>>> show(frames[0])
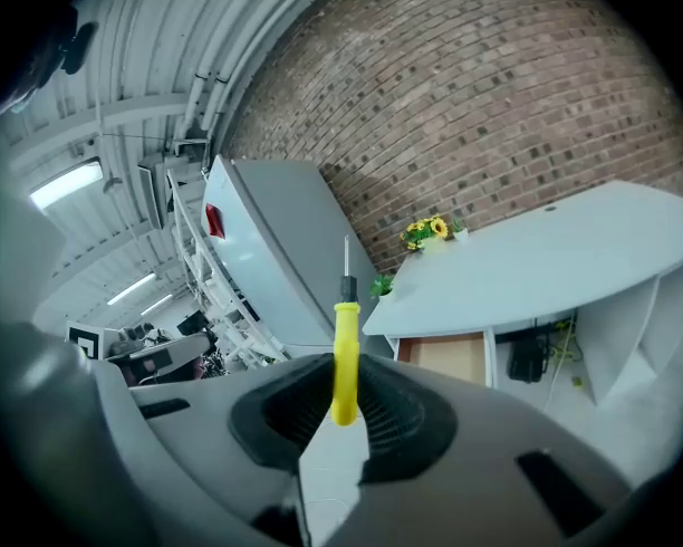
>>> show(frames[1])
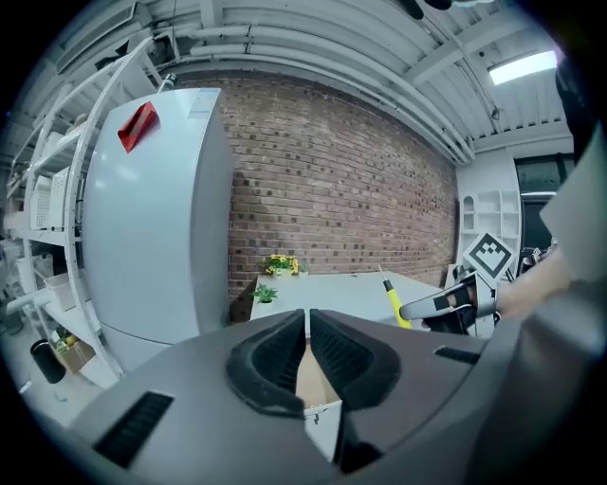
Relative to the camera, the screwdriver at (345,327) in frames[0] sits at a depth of 10.7 centimetres.
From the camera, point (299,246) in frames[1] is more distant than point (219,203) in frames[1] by 42.7 centimetres.
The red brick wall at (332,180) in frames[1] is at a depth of 102.6 centimetres.
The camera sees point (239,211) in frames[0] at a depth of 51.1 centimetres.
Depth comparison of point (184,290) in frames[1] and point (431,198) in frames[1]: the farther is point (431,198) in frames[1].
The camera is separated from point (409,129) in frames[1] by 124.6 centimetres.
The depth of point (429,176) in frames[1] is 138.5 centimetres.
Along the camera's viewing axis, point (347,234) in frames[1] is 110.2 centimetres out.
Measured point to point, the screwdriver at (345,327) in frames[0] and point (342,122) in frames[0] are 102.3 centimetres apart.
